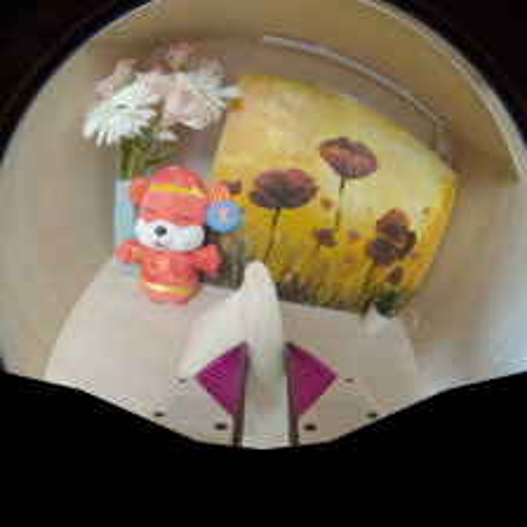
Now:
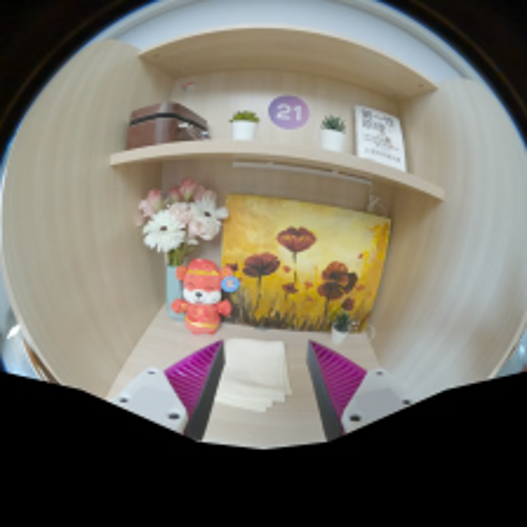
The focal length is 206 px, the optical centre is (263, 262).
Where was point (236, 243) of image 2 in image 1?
[245, 146]
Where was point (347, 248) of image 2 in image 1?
[413, 193]
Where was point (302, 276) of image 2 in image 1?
[347, 220]
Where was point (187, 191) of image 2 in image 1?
[177, 57]
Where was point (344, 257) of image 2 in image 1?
[408, 206]
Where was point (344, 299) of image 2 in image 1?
[393, 269]
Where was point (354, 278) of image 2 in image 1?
[412, 240]
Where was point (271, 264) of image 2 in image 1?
[302, 191]
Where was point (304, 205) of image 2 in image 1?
[367, 113]
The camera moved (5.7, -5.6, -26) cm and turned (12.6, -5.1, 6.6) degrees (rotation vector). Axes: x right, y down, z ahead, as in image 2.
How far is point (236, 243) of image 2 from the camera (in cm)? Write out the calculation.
Same point in image 1: (245, 146)
Lens distortion: too large to triangulate
Depth by eye ≈ 57.1 cm
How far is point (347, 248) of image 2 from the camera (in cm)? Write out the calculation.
Same point in image 1: (413, 193)
Lens distortion: too large to triangulate
Depth by eye ≈ 55.2 cm
